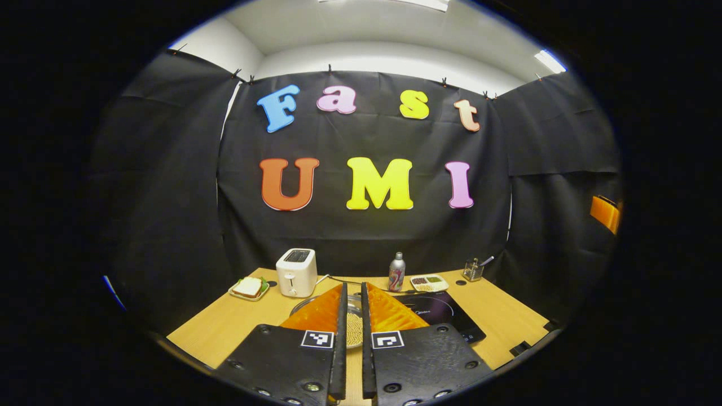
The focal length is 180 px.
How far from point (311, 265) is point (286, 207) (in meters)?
0.385

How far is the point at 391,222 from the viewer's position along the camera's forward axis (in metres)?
0.916

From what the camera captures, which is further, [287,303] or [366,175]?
[366,175]

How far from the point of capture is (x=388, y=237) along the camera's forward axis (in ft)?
3.008

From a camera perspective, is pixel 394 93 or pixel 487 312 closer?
pixel 487 312

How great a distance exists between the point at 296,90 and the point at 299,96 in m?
0.070

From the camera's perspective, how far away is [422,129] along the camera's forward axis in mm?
901

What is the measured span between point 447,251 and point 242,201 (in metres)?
1.156

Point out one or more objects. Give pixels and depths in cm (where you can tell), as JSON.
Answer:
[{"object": "shiny round metal pot", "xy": [353, 330]}, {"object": "light wooden table", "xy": [225, 327]}, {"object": "white toaster", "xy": [296, 272], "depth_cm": 54.3}, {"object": "small bottle", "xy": [397, 272], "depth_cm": 62.2}, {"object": "flat black induction cooktop", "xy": [446, 313]}]

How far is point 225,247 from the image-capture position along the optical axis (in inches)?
30.14

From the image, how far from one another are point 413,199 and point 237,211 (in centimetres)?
95.0

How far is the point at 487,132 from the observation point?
33.31 inches

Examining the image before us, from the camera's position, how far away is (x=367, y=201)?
0.907m

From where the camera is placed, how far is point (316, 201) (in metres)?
0.882

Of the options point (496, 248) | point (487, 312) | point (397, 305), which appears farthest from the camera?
point (496, 248)

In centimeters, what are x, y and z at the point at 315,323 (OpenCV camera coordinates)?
(-2.5, 7.4, 7.9)

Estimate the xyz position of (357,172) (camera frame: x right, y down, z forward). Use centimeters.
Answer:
(-0.9, -19.6, 89.2)

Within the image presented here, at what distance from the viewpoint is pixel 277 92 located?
83.7cm
